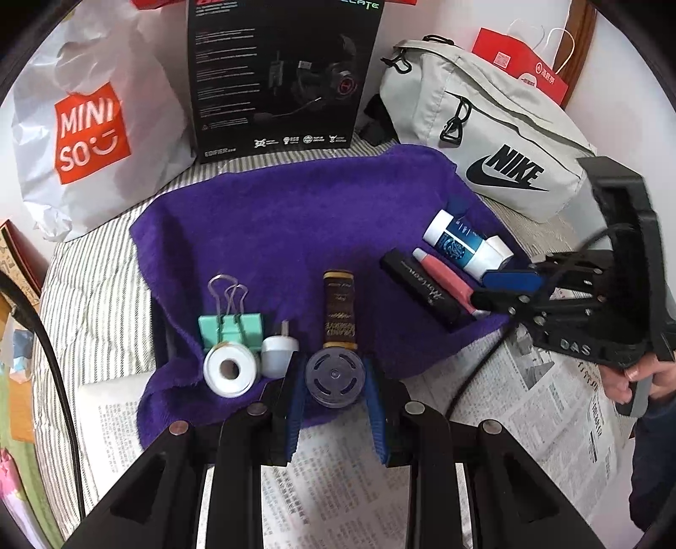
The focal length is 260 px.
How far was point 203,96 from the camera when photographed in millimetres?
194

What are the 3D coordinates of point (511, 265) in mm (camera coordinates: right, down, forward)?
(189, -30, 227)

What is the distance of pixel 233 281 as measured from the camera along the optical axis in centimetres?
18.9

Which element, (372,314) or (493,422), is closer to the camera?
(493,422)

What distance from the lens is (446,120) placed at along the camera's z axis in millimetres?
245

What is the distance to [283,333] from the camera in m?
0.16

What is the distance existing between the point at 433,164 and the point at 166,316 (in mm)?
316

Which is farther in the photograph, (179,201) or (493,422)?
(179,201)

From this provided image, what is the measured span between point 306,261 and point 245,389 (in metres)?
0.12

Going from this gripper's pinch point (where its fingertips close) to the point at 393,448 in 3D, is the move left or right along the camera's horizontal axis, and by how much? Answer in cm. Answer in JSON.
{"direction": "right", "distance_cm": 1.8}

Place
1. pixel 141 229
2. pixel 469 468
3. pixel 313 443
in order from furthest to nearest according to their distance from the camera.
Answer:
1. pixel 141 229
2. pixel 313 443
3. pixel 469 468

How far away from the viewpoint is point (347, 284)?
19.1cm

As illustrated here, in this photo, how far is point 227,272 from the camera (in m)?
0.19

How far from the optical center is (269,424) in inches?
2.96

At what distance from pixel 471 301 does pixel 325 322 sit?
116 millimetres

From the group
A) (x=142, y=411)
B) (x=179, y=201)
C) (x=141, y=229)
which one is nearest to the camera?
(x=142, y=411)

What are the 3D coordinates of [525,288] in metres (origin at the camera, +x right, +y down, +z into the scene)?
(0.156, -0.004, 0.169)

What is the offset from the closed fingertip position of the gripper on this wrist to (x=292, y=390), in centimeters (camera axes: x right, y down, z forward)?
(-1.5, 0.1, -4.1)

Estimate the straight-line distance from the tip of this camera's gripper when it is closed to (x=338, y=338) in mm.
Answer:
38

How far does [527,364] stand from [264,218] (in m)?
0.29

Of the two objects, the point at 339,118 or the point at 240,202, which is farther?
the point at 339,118

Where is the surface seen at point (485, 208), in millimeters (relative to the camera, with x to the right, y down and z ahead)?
(171, -96, 246)

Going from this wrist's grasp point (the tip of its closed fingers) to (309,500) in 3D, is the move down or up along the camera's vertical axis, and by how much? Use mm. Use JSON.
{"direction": "down", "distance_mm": 94}

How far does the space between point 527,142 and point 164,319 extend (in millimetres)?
446

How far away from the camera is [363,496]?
0.420 feet

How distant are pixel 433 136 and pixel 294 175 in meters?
0.19

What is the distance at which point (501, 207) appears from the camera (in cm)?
32.3
